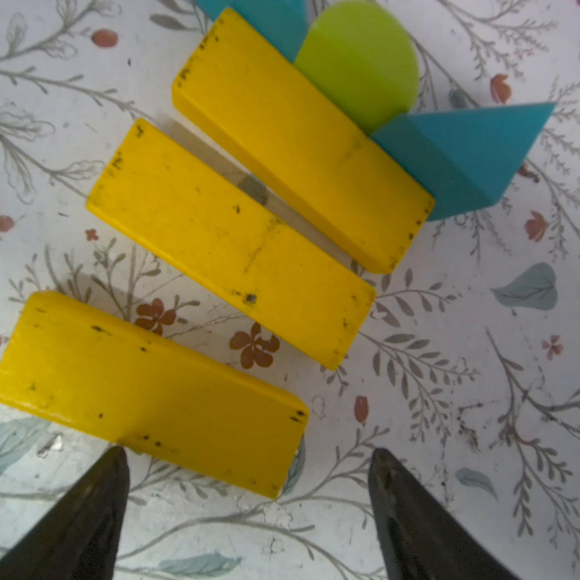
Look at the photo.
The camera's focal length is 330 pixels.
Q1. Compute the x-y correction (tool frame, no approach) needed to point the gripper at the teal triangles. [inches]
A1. Right: 2.5 inches, up: 3.0 inches

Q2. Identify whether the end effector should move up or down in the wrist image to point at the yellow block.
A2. Up

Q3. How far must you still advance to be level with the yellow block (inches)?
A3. ~1.3 inches

